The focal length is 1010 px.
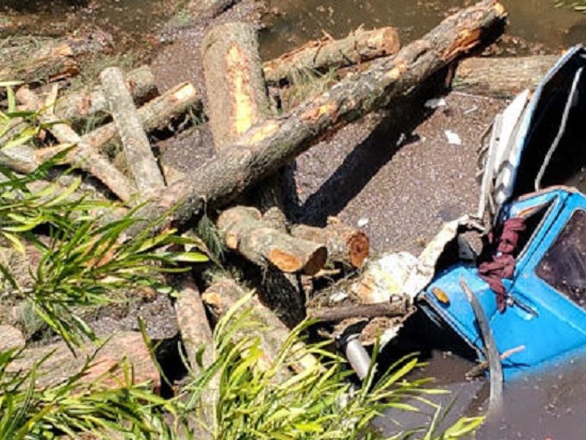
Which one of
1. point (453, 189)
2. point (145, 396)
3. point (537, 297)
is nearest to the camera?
point (145, 396)

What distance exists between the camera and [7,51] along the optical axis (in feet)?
35.0

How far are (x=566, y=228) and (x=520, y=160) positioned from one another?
0.74 m

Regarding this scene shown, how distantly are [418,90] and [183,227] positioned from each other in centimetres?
307

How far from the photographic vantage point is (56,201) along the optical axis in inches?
151

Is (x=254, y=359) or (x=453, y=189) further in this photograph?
(x=453, y=189)

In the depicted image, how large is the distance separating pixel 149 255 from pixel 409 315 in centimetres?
471

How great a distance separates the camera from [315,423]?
3.46 meters

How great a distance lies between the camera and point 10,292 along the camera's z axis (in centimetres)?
686

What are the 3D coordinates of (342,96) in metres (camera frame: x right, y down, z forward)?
(0.45, -1.11, 9.12)

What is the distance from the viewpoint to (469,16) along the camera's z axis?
10.1m

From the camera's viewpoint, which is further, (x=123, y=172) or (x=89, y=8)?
(x=89, y=8)

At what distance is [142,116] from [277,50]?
2058 millimetres

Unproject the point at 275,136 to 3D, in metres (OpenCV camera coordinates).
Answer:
(-0.15, -0.72, 8.67)

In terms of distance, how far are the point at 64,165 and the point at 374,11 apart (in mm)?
4165

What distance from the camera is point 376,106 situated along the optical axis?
940cm

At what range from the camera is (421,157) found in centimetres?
982

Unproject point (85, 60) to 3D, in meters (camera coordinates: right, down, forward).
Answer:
(-2.22, -1.70, 10.95)

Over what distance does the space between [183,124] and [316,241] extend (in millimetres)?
2404

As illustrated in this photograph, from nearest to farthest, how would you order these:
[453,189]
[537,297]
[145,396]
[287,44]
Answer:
1. [145,396]
2. [537,297]
3. [453,189]
4. [287,44]

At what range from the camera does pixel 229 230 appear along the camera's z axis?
26.9ft

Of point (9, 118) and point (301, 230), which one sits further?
point (301, 230)

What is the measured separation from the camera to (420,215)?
9.33 m
